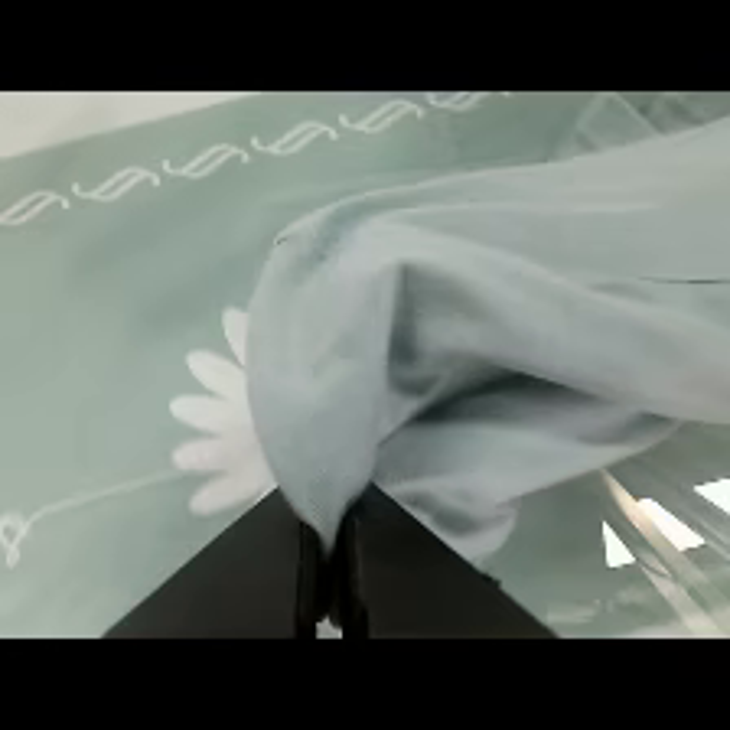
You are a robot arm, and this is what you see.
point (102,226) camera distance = 29.9cm
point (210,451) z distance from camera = 32.7cm
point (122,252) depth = 30.1cm
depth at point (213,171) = 29.8cm
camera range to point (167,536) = 33.4cm
